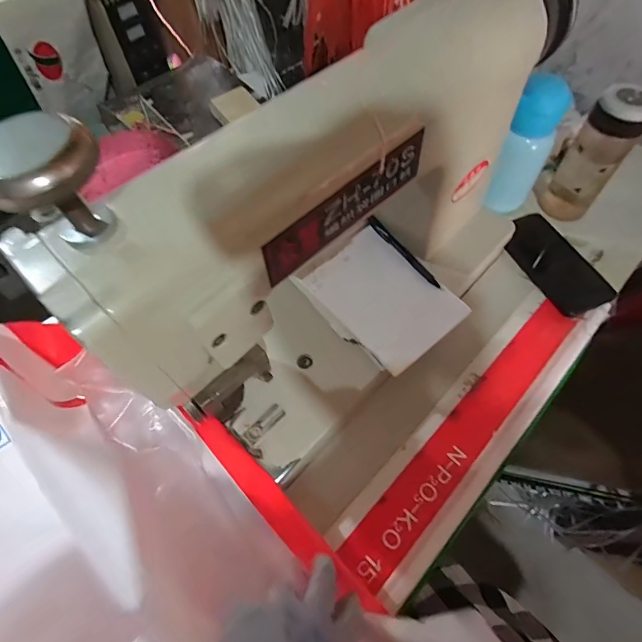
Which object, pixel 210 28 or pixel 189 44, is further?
pixel 189 44

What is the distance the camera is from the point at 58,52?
118.6 cm

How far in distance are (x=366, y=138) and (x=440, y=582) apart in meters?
0.494

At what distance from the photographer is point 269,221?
0.246 meters

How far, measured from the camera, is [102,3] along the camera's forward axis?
117.3 cm

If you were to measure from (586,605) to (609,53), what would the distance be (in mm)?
1150

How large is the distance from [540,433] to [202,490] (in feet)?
2.632

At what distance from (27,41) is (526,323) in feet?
4.754

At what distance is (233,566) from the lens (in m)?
0.338

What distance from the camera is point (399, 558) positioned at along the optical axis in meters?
0.383

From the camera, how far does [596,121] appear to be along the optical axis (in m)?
0.481

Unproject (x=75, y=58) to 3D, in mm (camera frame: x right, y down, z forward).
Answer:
(-756, -808, 1241)

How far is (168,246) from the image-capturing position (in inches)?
8.52

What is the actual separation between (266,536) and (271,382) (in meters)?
0.146

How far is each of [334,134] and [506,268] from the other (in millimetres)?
391

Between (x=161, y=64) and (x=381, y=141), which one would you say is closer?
(x=381, y=141)

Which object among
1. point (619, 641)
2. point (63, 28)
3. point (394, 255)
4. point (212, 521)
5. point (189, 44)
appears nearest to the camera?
point (212, 521)

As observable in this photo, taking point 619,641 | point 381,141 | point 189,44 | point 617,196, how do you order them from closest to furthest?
point 381,141
point 617,196
point 619,641
point 189,44

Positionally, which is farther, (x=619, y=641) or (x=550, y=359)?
(x=619, y=641)

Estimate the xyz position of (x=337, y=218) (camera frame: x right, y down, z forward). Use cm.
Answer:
(1.2, -7.5, 29.5)

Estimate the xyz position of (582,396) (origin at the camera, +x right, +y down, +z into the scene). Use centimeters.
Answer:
(61.8, 17.9, 93.1)

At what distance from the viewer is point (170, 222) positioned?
21.9cm

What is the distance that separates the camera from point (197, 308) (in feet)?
0.766
